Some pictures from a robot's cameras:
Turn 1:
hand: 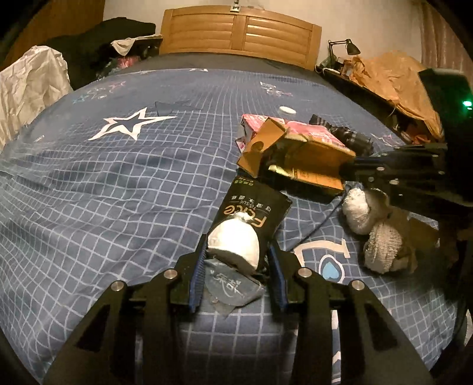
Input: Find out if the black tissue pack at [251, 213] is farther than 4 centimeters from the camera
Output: Yes.
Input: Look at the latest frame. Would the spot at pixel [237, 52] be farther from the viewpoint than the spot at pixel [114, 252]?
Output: Yes.
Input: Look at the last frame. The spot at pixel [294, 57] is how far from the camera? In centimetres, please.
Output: ~126.5 centimeters.
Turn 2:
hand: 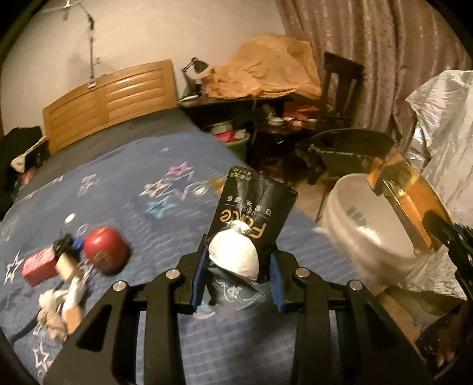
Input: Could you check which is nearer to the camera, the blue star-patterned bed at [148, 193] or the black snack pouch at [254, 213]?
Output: The black snack pouch.
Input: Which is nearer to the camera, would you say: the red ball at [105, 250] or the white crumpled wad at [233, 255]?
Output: The white crumpled wad.
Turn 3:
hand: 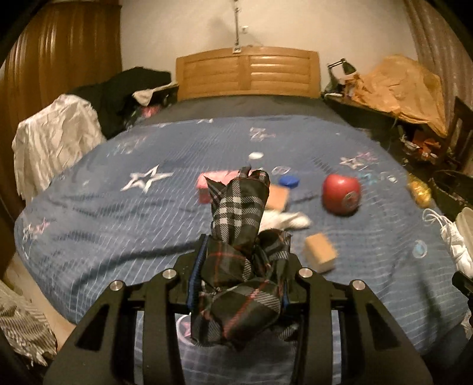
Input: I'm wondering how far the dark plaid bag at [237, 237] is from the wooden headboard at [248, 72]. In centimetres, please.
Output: ~188.4 centimeters.
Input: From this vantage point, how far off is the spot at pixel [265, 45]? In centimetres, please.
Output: ~134.9 centimeters.
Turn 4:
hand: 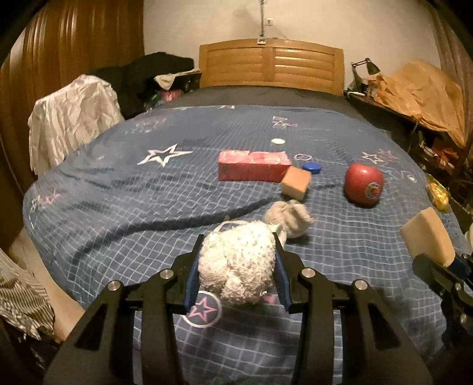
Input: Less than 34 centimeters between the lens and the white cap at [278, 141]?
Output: No.
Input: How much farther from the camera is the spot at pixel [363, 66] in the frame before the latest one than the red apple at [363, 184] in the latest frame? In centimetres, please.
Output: 96.0 centimeters.
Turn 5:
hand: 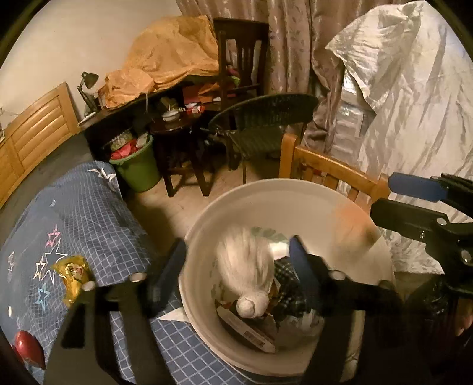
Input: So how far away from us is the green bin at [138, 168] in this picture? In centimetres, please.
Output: ~102.3 centimeters.
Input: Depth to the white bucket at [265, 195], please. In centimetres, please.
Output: ~27.4 centimeters.
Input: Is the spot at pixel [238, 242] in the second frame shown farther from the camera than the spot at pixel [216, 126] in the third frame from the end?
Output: No.
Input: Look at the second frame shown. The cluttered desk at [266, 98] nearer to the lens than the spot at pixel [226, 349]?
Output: No.
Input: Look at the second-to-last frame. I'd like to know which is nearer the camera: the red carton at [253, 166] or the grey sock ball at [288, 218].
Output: The grey sock ball.
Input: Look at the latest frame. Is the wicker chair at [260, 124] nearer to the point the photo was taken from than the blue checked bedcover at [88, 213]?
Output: No.
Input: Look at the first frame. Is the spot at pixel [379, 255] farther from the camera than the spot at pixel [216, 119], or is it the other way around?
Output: The spot at pixel [216, 119].
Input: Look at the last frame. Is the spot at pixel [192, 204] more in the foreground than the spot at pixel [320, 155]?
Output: No.
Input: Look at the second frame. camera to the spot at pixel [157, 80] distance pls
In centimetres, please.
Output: ~134.7 centimeters.
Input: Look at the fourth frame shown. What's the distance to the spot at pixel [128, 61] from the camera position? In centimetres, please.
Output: ~139.7 centimeters.
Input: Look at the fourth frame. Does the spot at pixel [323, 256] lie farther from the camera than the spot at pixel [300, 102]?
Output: No.
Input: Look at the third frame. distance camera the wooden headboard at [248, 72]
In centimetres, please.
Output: ~151.1 centimeters.
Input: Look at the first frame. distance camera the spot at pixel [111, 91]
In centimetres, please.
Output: ~39.2 centimeters.
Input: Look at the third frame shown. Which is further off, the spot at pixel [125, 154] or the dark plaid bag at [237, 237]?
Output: The spot at pixel [125, 154].
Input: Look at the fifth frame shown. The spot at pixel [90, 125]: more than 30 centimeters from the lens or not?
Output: Yes.
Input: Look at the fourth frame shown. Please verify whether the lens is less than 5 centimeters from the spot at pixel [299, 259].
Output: No.
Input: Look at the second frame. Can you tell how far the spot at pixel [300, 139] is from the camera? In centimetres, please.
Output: ~135.3 centimeters.
